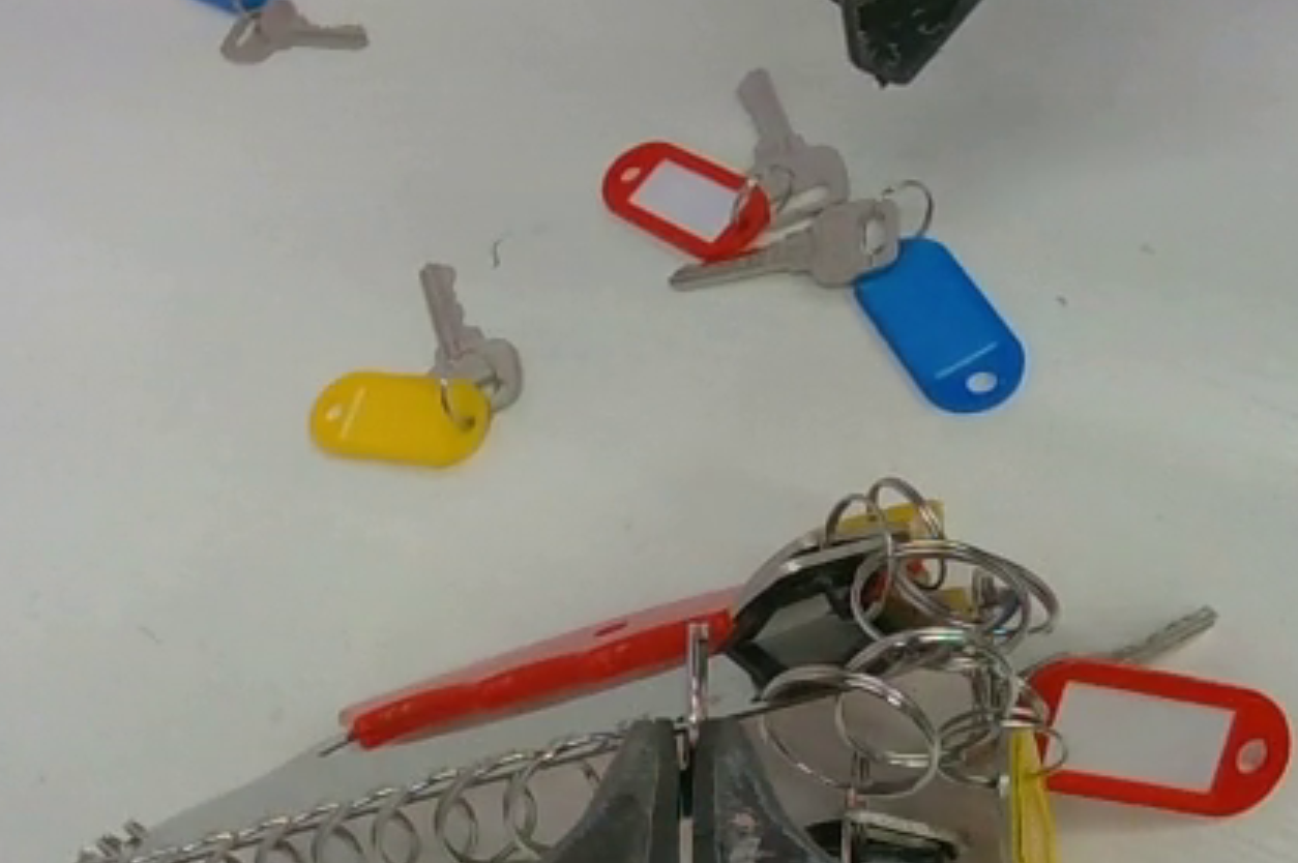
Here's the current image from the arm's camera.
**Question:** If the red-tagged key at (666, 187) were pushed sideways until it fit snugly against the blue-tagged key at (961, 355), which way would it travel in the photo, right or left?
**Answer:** Right

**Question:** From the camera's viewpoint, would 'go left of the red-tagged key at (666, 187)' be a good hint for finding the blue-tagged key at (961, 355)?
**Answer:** No

